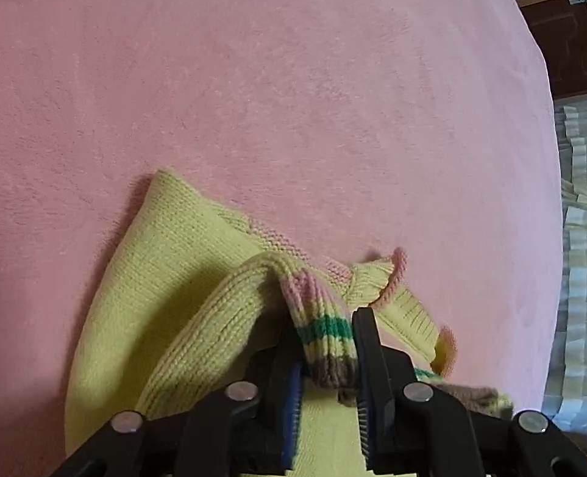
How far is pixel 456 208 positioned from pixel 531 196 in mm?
352

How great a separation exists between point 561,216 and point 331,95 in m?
0.86

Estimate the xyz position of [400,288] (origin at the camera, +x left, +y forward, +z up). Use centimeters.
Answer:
(-6.0, 20.7, -2.9)

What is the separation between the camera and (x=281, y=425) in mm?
70

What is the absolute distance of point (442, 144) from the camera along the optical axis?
290 mm

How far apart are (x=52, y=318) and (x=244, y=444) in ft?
0.24

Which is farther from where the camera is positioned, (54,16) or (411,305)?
(411,305)

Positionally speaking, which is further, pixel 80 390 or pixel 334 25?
pixel 334 25

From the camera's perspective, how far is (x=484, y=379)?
0.33 m

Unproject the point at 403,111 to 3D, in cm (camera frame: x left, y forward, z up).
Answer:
(-7.8, 25.0, 9.1)

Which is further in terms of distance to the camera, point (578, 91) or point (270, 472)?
point (578, 91)

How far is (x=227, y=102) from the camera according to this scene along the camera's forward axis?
15.2 cm

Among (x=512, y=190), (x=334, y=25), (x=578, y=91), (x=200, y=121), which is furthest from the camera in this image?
(x=578, y=91)

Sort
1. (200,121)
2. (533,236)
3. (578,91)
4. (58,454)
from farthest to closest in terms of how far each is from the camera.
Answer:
(578,91) → (533,236) → (200,121) → (58,454)

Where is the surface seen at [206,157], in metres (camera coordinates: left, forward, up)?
(0.034, 0.143, 0.032)

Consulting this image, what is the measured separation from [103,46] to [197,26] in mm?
46

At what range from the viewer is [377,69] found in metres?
0.23

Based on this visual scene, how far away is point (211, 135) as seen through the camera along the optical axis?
146mm

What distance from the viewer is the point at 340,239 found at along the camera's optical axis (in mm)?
190

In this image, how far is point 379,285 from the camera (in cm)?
18.6

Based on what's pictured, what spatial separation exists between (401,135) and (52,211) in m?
0.21

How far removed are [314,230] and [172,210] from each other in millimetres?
79

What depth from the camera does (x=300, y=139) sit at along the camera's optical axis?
0.18 m
